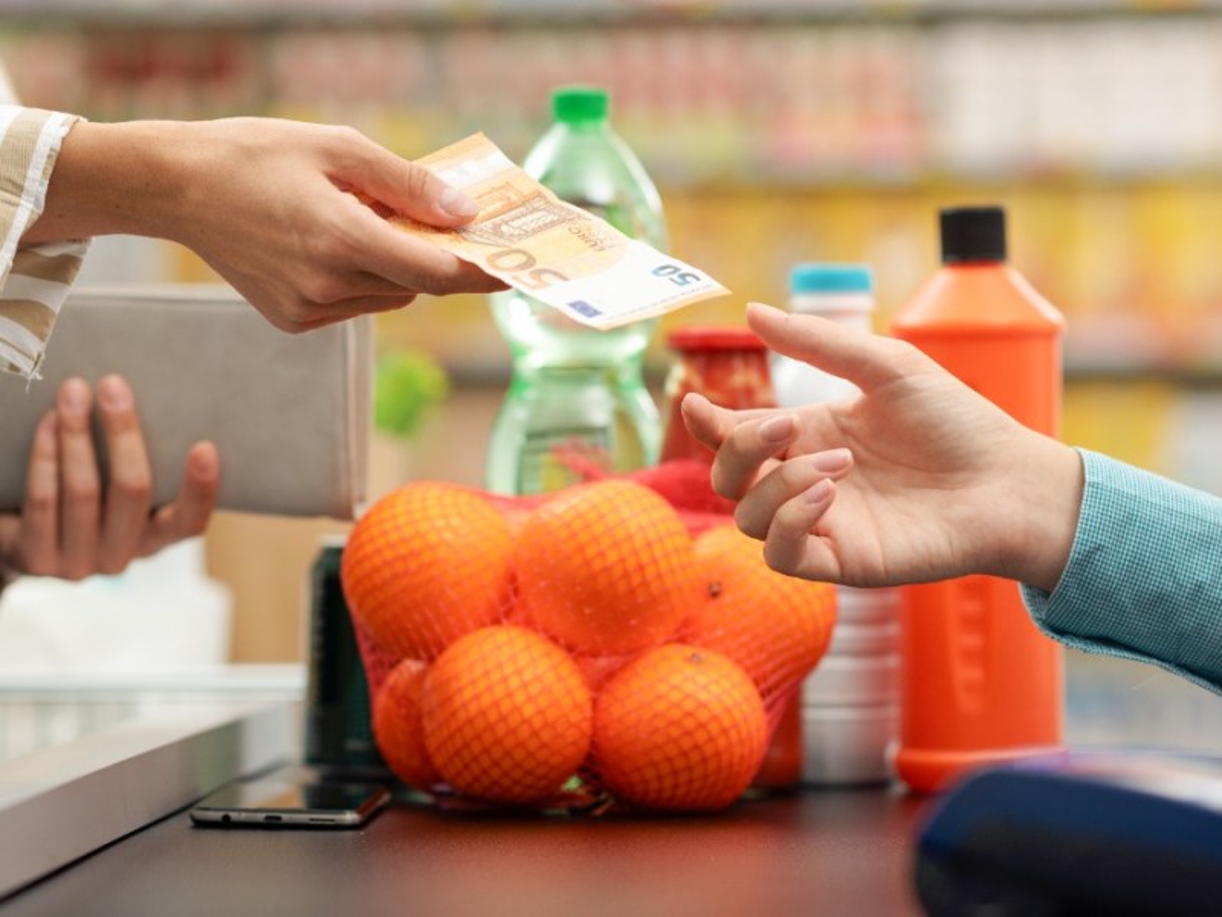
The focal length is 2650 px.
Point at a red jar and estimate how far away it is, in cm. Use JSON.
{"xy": [735, 390], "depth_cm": 118.8}
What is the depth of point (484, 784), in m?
1.099
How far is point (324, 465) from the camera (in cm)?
124.0
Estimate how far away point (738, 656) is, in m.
1.125
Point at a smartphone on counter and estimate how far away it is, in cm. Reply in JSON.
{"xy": [290, 803], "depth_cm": 111.9}
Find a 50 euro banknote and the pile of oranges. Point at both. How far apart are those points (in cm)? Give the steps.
50 euro banknote: at (555, 243), depth ≈ 105.8 cm
Pile of oranges: at (576, 644), depth ≈ 109.9 cm
Gap in the image plane ≈ 16.3 cm
Depth gap = 109.9 − 105.8 = 4.1 cm
Straight-line distance = √(gap in the image plane² + depth gap²) = √(16.3² + 4.1²) = 16.8 cm
